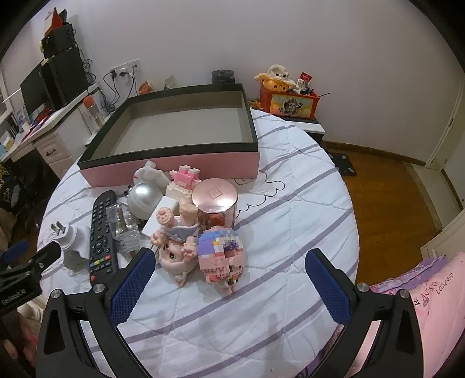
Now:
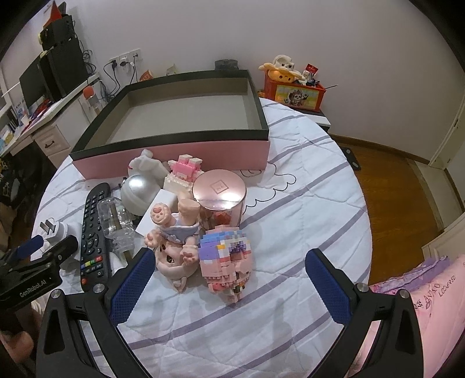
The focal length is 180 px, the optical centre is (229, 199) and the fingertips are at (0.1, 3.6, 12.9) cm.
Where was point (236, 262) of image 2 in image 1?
[230, 257]
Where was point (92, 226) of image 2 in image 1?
[101, 229]
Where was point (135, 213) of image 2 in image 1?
[140, 217]
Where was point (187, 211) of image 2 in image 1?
[187, 213]
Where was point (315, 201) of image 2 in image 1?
[302, 204]
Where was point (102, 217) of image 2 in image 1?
[110, 221]
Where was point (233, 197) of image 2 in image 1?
[227, 203]
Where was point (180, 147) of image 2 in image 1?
[180, 159]
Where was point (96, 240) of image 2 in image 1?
[105, 241]
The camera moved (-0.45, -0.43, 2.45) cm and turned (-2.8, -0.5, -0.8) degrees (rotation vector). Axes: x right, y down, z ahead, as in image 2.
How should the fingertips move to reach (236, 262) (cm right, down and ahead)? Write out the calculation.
Same point in image 1: (230, 257)
Lens distortion: small
With the camera's turn undone = (230, 257) rotated by (2.8, 0.5, 0.8) degrees = (231, 247)
Parallax in y = 247 − 262 = -15 px
Pixels from centre = 247 − 199 = 48 px
Depth = (focal length × move down − pixels from centre × move ahead) / parallax = (180 × (-0.43) − 48 × 2.45) / (-15) = (-77.4 − 117.6) / (-15) = -195 / (-15) = 13.0 cm
Right of the camera ≈ 0.6 cm
Down from the camera ≈ 4.8 cm
From the fingertips = (right, down, depth) − fingertips = (0.6, 4.8, 13.0) − (0.1, 3.6, 12.9) = (0.5, 1.2, 0.1) cm
Between the fingers? maybe
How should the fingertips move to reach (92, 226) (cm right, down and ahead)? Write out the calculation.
Same point in image 1: (101, 229)
Lens distortion: too large to triangulate
Depth ≈ 16.0 cm
Right of the camera ≈ -15.6 cm
Down from the camera ≈ 3.2 cm
From the fingertips = (right, down, depth) − fingertips = (-15.6, 3.2, 16.0) − (0.1, 3.6, 12.9) = (-15.7, -0.4, 3.1) cm
Between the fingers? no
